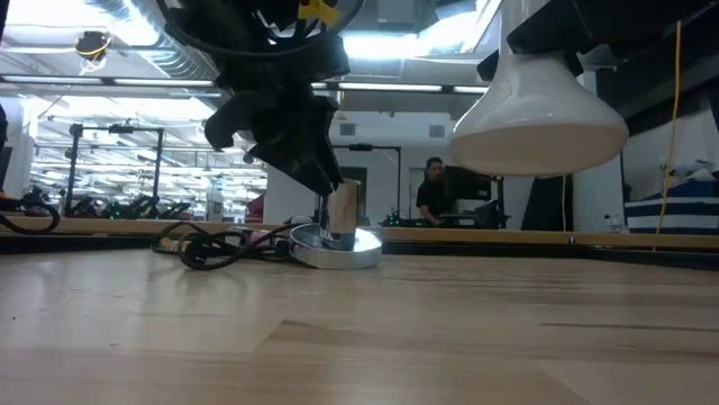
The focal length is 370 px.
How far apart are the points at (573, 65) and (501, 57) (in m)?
0.054
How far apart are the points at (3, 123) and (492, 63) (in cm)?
49.9
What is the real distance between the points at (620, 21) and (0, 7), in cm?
56.7
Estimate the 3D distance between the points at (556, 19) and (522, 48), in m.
0.021
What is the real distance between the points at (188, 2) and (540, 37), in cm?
31.4
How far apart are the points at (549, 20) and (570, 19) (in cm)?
1.0
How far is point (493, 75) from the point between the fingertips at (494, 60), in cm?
1.9
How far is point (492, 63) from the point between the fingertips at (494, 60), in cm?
2.0
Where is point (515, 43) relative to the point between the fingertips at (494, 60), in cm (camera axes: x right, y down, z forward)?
0.3, -0.1, -2.2
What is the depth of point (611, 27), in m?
0.187
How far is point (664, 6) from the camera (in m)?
0.179
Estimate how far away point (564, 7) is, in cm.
19.1
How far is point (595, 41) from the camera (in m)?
0.195
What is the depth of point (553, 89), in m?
0.287
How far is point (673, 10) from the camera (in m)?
0.177
